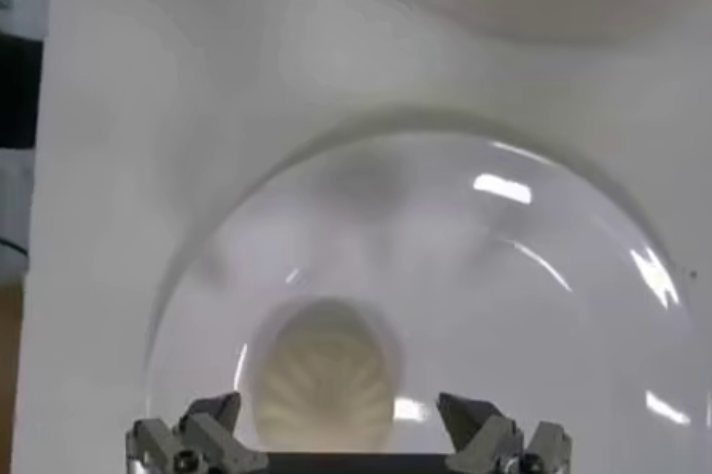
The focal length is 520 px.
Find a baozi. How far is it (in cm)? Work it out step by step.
Position in the image: (325, 376)
Opposite edges: (254, 376), (395, 376)
Size in pixels = 395 − 254 = 141 px
True size ≈ 7.8 cm
Distance = focal length × true size / size in pixels = 520 × 7.8 / 141 = 28.8 cm
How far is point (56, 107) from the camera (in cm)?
28.7
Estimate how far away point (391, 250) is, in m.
0.288
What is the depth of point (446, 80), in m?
0.293
